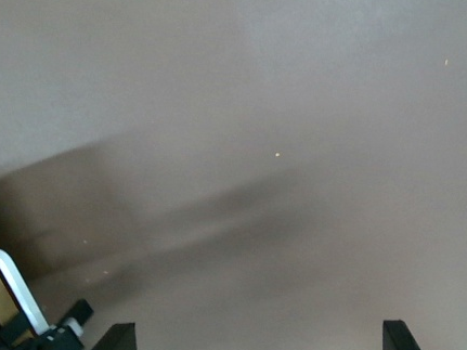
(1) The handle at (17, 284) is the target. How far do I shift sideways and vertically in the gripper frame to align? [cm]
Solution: left 28.3, down 9.2
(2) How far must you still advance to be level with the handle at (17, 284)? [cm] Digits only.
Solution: 28.7
